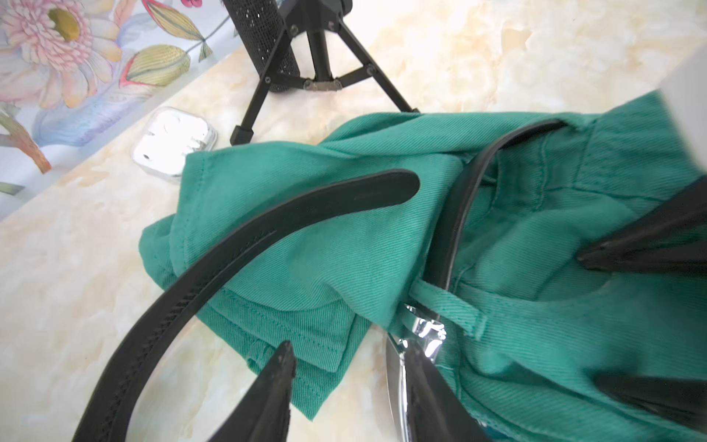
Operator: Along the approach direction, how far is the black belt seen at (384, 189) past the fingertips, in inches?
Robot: About 2.9 inches
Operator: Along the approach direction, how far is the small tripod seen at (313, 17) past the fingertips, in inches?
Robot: About 5.6 inches
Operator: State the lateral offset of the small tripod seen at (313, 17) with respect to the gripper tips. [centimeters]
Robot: Left by 2.5 centimeters
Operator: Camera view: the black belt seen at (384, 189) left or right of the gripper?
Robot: Right
